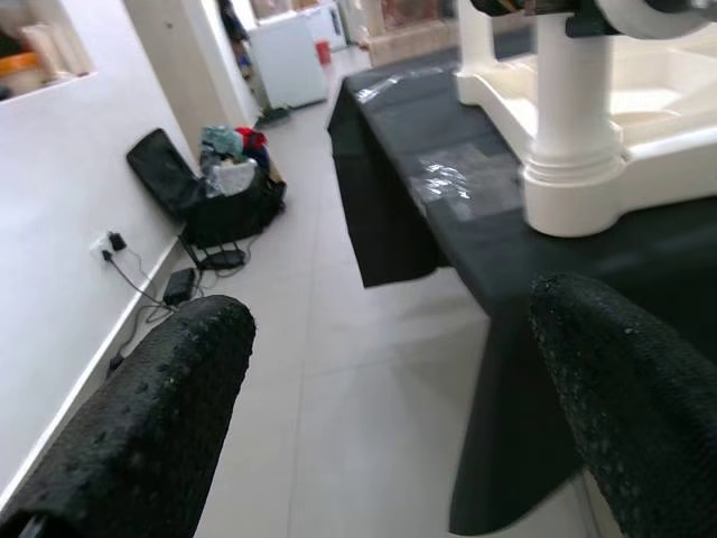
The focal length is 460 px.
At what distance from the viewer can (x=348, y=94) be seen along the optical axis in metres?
0.859

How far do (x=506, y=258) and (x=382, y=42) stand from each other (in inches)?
52.29

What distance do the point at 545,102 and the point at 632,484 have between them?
23.5cm

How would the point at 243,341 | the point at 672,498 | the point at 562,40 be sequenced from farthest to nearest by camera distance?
the point at 562,40, the point at 243,341, the point at 672,498

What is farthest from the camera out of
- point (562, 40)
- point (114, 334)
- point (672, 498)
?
point (114, 334)

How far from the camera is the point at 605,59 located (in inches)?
9.23

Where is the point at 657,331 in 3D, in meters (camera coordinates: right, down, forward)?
(0.045, 0.010, 0.070)

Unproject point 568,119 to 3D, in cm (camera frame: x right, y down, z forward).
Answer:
(11.2, -8.2, 24.9)

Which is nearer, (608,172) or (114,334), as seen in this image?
(608,172)

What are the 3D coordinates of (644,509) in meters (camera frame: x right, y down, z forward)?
(0.040, 0.034, 0.065)

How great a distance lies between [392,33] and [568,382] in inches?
60.30

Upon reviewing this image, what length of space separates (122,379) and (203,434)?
16mm

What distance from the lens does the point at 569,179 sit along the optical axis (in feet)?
0.848

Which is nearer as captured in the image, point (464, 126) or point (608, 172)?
point (608, 172)

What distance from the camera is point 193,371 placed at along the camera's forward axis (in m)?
0.072

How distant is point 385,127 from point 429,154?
139 mm

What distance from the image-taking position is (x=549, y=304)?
0.299 ft

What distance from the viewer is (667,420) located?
61 mm

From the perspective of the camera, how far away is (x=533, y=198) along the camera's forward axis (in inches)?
10.83

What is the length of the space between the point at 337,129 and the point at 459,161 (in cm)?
64.6

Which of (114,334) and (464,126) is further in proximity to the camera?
(114,334)

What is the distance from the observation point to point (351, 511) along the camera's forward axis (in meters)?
0.888

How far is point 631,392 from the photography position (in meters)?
0.068
